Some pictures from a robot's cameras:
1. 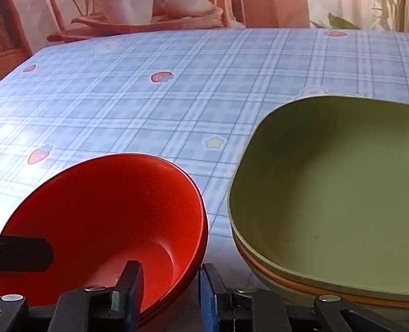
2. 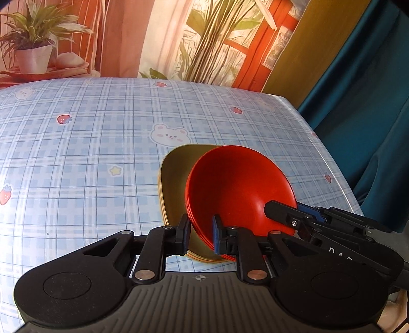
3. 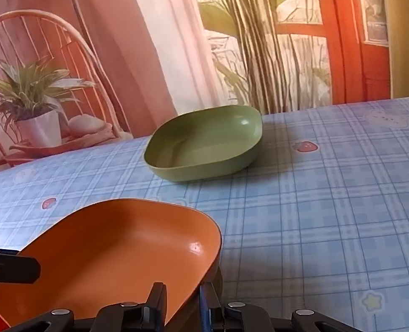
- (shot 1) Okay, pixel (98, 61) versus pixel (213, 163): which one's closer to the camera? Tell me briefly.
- From the camera's viewpoint, the closer of pixel (98, 61) and pixel (213, 163) is pixel (213, 163).
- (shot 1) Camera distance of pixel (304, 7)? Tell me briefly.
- Pixel (304, 7) lies at roughly 55.1 centimetres from the camera.
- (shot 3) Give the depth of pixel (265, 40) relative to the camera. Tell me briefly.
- Relative to the camera, pixel (265, 40) sits at a depth of 47.8 centimetres.
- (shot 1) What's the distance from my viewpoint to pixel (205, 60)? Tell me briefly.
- Measured from the camera, pixel (205, 60) is 44.2 centimetres away.
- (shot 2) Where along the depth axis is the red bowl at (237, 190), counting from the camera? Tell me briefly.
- The camera sees the red bowl at (237, 190) at a depth of 21.1 centimetres.
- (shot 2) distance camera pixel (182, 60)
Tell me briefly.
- Along the camera's viewing axis, pixel (182, 60) is 44.6 centimetres out.
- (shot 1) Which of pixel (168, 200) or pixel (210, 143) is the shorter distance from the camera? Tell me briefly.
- Of pixel (168, 200) and pixel (210, 143), the lower depth value goes to pixel (168, 200).
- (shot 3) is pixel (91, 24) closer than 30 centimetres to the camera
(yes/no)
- No.
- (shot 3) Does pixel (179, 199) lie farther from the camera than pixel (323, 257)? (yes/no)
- Yes.
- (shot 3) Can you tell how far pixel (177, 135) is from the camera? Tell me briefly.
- Pixel (177, 135) has a depth from the camera of 44.2 centimetres.
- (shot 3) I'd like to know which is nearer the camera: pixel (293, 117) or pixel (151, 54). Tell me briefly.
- Depth-wise, of pixel (293, 117) and pixel (151, 54), the nearer is pixel (293, 117).
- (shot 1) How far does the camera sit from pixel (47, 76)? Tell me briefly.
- The depth of pixel (47, 76) is 54.1 centimetres.
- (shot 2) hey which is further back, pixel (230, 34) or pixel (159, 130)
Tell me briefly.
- Seen from the camera, of pixel (230, 34) and pixel (159, 130) the further one is pixel (230, 34).
